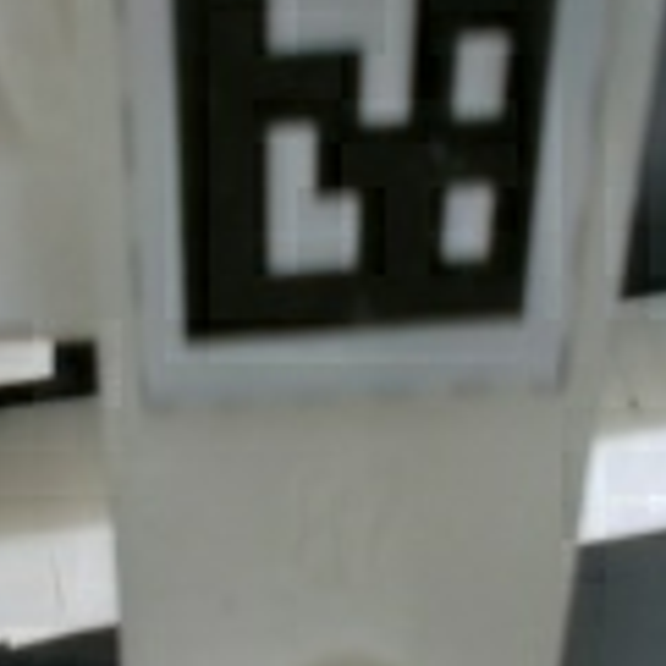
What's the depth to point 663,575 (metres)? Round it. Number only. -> 0.29
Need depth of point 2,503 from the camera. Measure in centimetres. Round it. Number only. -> 22
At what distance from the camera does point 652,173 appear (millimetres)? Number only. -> 232
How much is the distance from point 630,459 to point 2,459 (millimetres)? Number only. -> 162
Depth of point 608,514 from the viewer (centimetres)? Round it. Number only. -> 23
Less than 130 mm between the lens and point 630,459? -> No
